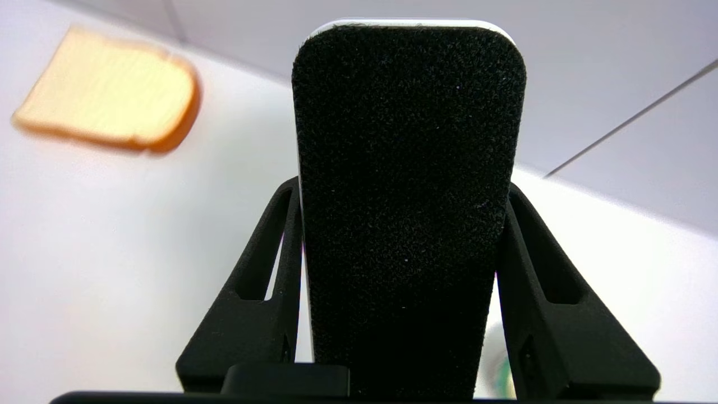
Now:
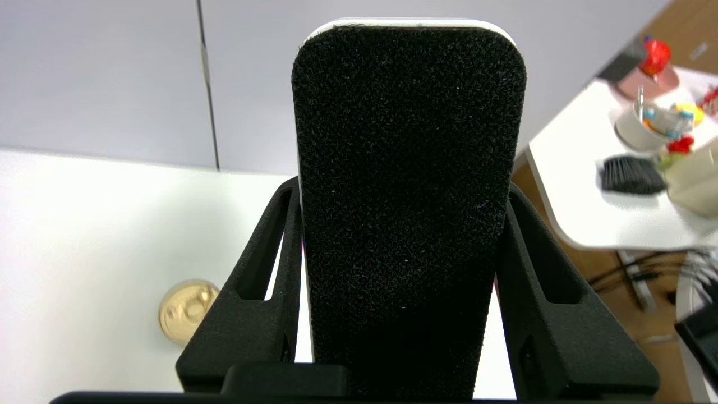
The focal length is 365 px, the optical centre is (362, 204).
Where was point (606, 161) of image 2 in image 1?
out of view
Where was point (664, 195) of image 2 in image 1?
out of view
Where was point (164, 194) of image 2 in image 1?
hidden
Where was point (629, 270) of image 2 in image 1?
out of view
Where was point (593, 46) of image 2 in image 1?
out of view
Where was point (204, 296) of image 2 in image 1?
hidden
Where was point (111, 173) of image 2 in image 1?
hidden
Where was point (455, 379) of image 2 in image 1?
on the gripper
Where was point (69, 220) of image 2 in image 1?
hidden
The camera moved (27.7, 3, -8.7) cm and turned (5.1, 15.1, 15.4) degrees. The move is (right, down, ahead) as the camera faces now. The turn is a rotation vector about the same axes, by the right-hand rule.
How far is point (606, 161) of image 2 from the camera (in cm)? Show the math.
Match in image 1: out of view, so can't triangulate
Depth ≈ 75.2 cm
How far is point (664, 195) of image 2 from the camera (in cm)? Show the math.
Match in image 1: out of view, so can't triangulate
Depth ≈ 77.4 cm
